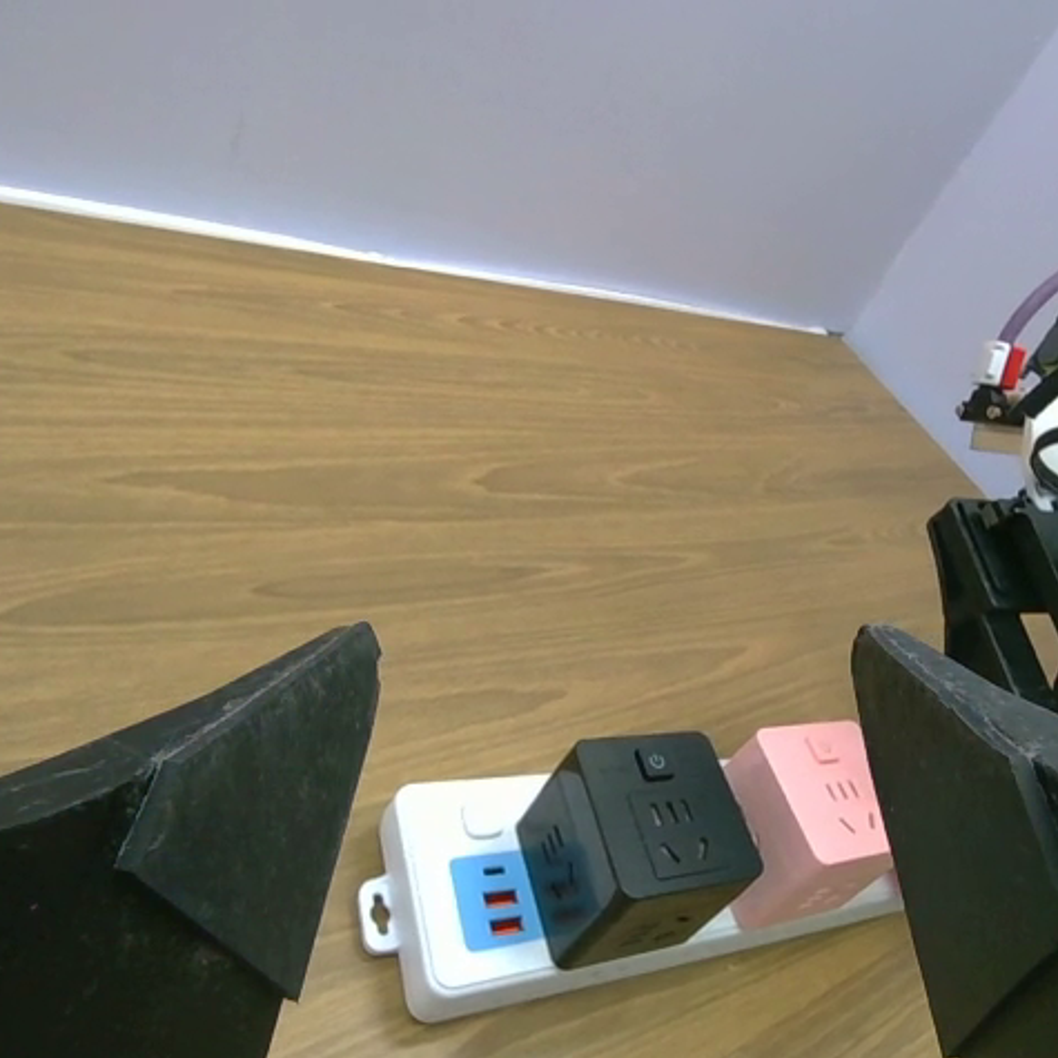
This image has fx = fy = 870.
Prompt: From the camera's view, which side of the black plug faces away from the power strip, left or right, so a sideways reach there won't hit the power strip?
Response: Right.

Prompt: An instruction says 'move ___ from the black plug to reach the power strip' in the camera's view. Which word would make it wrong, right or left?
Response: Right.

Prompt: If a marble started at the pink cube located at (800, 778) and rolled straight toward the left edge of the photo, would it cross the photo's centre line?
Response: Yes.

